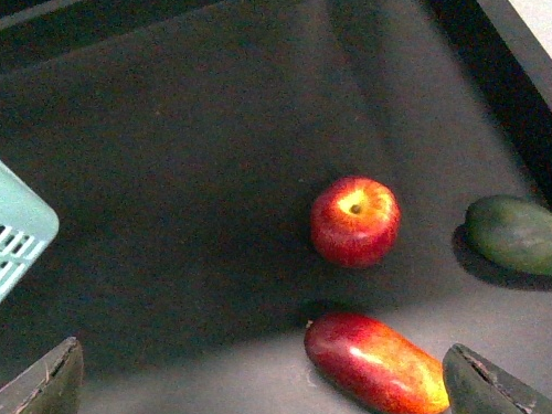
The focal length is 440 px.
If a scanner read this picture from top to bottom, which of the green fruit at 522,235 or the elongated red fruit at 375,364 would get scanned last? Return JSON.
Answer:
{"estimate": "the elongated red fruit"}
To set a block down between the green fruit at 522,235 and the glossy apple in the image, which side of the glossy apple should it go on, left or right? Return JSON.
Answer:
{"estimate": "right"}
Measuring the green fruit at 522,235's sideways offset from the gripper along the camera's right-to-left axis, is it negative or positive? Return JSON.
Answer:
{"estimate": "negative"}
